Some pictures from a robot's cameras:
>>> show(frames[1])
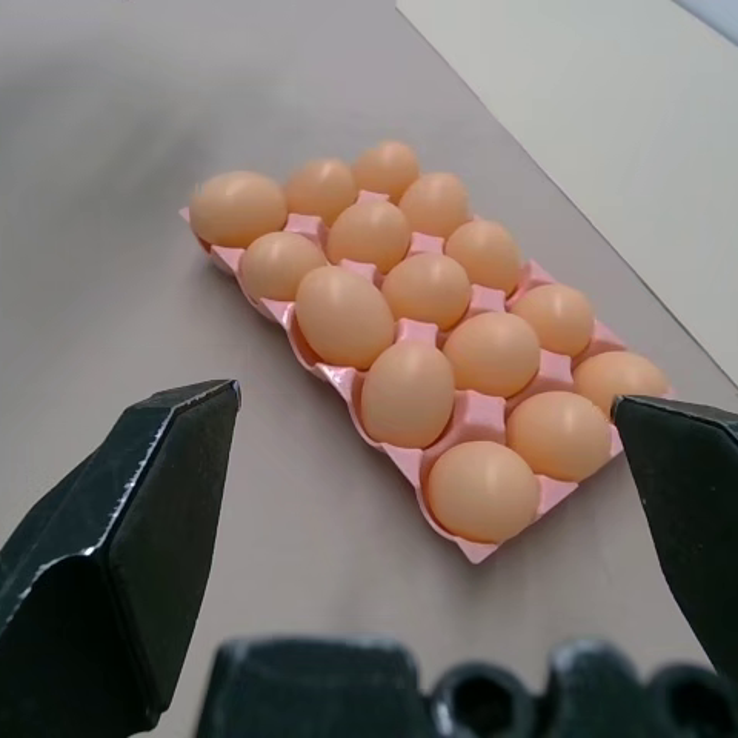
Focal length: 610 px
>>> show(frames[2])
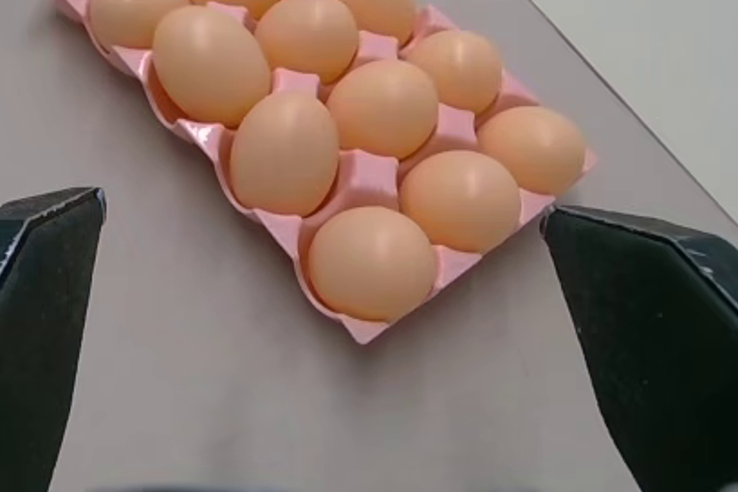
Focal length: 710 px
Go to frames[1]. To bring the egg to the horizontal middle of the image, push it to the left.
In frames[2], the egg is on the left.
